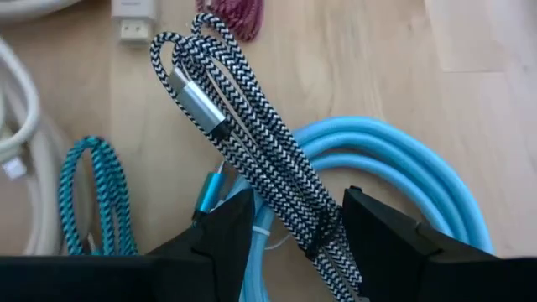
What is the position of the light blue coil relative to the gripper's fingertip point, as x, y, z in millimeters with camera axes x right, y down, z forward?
(53, -11, 19)
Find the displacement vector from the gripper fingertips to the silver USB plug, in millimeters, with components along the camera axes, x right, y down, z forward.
(-34, -34, -22)
